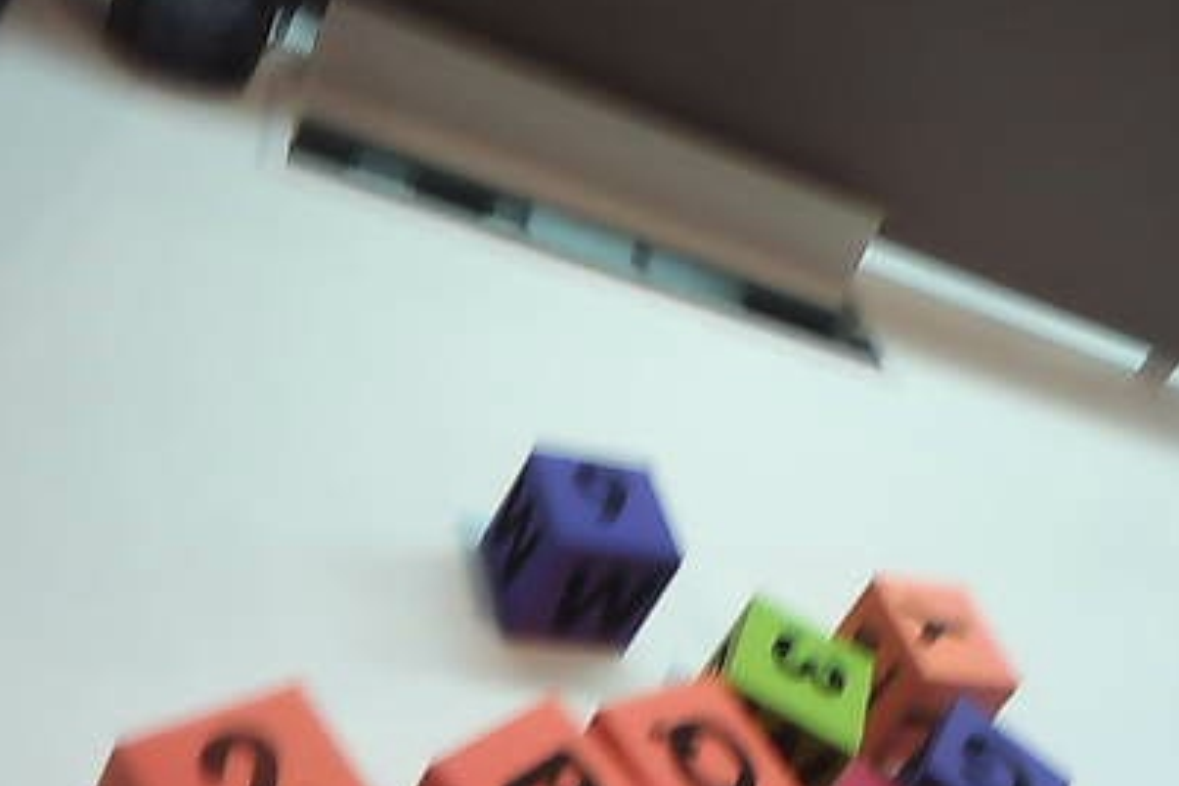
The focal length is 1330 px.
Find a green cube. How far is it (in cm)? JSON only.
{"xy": [805, 684], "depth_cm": 46.1}
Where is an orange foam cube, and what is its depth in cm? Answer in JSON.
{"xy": [687, 743], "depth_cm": 41.0}
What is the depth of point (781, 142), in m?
0.87
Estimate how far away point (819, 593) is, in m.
0.60
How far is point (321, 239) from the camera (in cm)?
62.9
